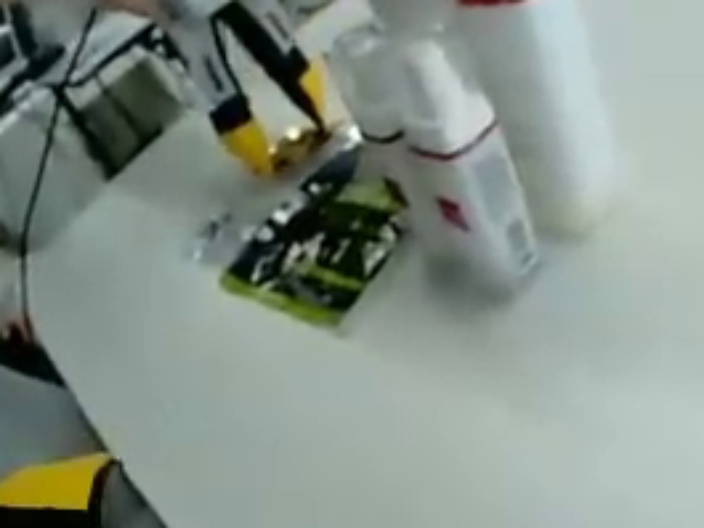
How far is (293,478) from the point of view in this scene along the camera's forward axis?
8.69 inches

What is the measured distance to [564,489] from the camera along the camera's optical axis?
169 millimetres

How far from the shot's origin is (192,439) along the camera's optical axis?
0.26 metres

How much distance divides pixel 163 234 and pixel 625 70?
0.37 meters

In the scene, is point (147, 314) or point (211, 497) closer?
point (211, 497)

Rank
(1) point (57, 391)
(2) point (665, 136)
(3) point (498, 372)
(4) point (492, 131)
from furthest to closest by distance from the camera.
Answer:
1. (1) point (57, 391)
2. (2) point (665, 136)
3. (3) point (498, 372)
4. (4) point (492, 131)

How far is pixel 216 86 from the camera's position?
1.179ft

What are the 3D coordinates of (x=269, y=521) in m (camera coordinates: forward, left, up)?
(0.210, 0.035, -0.105)

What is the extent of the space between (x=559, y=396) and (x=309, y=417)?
10.7cm

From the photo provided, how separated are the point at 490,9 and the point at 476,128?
0.149ft

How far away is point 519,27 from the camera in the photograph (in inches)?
7.13

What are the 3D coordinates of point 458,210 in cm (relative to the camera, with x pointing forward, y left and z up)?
(20.9, -4.0, 2.0)

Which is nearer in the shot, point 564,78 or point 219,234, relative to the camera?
point 564,78

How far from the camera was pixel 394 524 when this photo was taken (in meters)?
0.19

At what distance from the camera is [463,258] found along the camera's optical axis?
9.22 inches

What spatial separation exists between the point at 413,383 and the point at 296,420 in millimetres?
56

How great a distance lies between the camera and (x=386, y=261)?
0.959ft

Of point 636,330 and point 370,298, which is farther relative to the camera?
point 370,298

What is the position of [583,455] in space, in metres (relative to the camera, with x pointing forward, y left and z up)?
(0.174, -0.078, -0.068)

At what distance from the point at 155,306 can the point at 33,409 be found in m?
0.12

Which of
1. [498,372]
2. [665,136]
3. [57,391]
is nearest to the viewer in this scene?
[498,372]

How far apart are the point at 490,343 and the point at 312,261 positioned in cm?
12.6

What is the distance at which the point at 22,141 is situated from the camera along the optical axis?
1.55m
